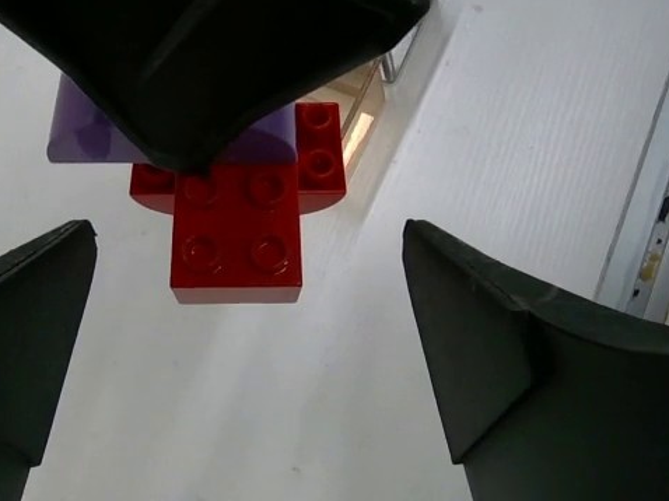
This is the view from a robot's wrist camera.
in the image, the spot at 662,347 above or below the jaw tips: below
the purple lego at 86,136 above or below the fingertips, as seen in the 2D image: above
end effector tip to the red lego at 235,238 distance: 0.8 inches
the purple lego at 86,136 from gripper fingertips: 1.9 inches
